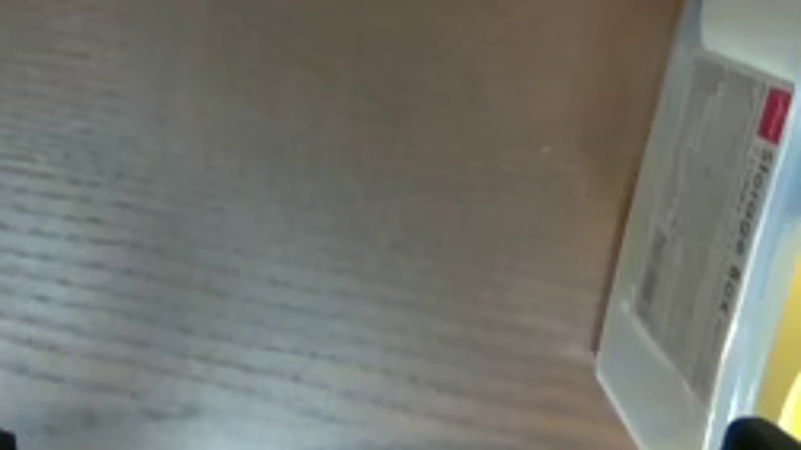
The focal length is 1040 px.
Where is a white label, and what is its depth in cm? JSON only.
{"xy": [735, 103], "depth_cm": 25.6}
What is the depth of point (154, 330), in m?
0.312
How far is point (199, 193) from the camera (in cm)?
30.4
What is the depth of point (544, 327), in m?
0.328
